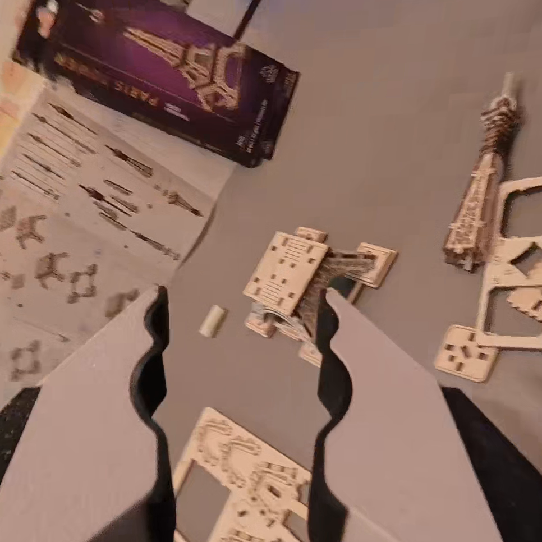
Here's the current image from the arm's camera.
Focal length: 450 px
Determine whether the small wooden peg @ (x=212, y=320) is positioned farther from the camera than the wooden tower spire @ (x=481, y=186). Yes
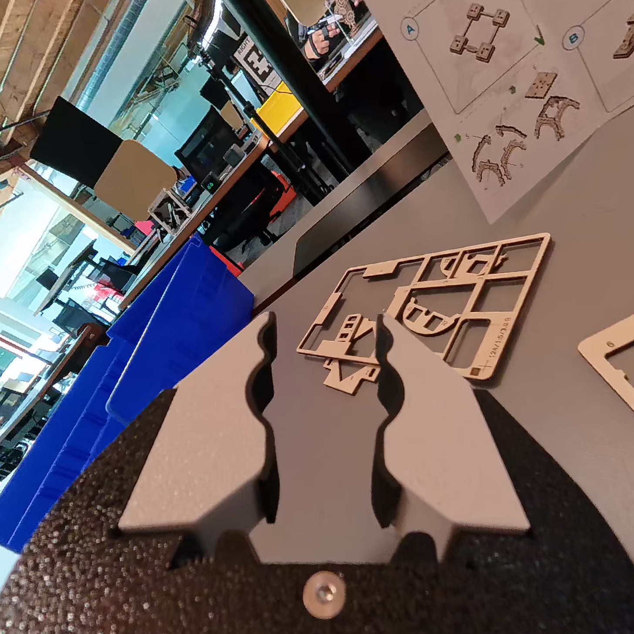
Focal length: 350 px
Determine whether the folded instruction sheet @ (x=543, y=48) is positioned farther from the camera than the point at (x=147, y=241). No
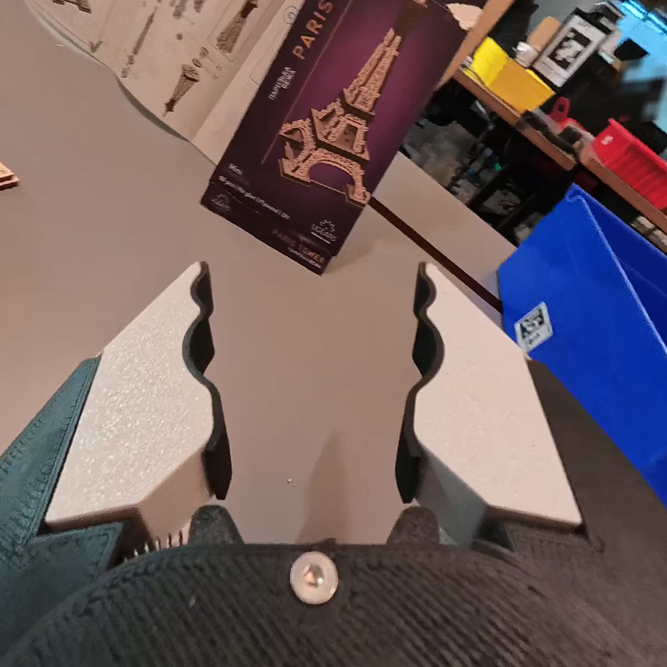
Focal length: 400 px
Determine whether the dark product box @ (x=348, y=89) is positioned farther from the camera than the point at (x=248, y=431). Yes
